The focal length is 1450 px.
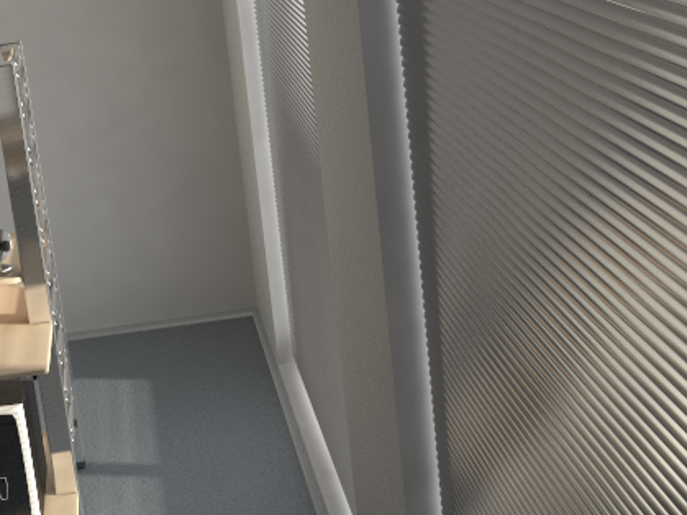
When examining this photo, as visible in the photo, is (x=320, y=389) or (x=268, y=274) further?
(x=268, y=274)

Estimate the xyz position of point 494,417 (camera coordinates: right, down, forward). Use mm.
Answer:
(240, 255, 2389)

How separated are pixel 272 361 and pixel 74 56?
5.16 ft

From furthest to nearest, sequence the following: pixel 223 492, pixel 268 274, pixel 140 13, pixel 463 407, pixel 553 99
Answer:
pixel 140 13
pixel 268 274
pixel 223 492
pixel 463 407
pixel 553 99

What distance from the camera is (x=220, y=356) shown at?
243 inches

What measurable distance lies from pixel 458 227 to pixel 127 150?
4.09 m

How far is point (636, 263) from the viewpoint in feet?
5.19

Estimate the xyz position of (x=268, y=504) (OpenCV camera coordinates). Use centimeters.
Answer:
(-25, 81, 487)

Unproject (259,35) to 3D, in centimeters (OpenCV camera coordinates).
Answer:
(-31, -83, 539)

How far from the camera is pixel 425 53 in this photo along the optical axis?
251cm

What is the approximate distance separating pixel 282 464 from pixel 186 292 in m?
1.62

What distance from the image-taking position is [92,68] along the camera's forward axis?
6.22 meters

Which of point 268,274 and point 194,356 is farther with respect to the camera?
point 194,356

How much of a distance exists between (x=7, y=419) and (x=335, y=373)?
1.01 meters

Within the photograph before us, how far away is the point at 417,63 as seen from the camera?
2583mm

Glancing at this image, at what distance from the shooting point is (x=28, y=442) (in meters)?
4.43

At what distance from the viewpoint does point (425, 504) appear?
302 cm

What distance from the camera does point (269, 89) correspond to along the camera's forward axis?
5306 millimetres

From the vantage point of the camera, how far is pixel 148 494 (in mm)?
5004

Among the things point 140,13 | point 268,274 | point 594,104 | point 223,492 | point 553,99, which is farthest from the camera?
point 140,13

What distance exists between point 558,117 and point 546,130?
0.17 ft

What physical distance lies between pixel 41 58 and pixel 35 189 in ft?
4.68

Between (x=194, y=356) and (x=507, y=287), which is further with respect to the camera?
(x=194, y=356)
